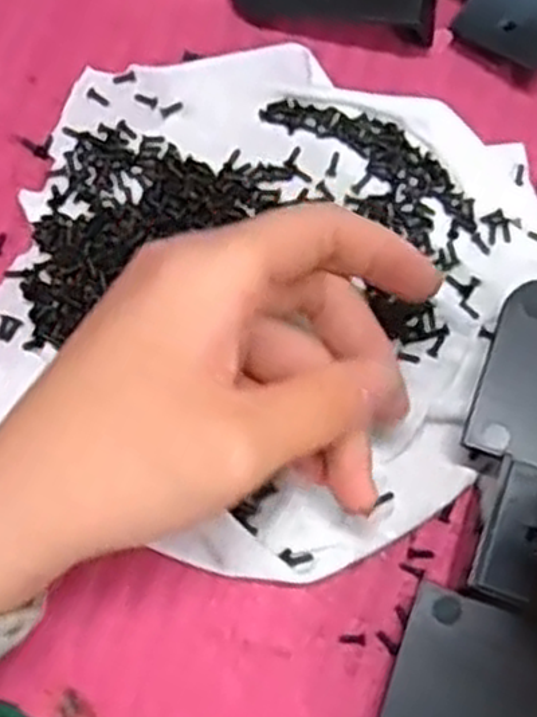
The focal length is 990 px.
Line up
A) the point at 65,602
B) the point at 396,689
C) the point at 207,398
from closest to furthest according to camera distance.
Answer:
the point at 207,398 < the point at 396,689 < the point at 65,602

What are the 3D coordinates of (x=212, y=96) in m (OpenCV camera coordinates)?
(-0.020, -0.093, 0.346)

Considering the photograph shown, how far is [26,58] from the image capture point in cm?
35.1

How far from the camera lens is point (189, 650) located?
11.78 inches

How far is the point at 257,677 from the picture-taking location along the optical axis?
0.30 metres

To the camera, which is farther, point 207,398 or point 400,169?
point 400,169

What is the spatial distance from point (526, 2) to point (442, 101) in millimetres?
46

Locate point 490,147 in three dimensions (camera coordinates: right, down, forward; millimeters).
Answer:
(77, -74, 337)

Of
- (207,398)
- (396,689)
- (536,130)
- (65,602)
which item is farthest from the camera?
(536,130)

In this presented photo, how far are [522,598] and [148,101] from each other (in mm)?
207

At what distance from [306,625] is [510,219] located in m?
0.15

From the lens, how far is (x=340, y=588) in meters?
0.30

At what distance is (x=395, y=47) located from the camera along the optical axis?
350 millimetres

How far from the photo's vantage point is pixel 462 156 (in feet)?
1.10

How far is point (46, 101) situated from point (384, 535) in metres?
0.19

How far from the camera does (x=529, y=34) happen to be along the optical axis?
33.5 centimetres

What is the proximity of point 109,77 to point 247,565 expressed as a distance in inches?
6.92

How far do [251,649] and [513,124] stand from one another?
0.20 metres

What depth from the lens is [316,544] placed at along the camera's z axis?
0.987 ft

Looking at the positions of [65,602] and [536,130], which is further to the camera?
[536,130]

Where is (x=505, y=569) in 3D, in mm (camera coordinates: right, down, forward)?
(70, 62, 290)

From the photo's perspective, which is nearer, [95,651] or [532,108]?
[95,651]

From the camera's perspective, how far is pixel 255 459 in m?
0.24
